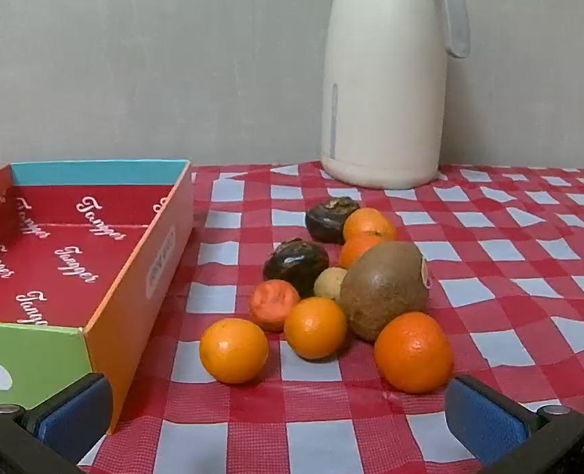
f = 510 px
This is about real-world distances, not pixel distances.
The segment joining pixel [563, 450] and pixel [135, 73] has a length of 60 centimeters.
The segment joining pixel [185, 185] and pixel [327, 391] has a length of 19 centimeters.
The segment joining pixel [527, 319] and pixel [357, 356] has a length of 12 centimeters.
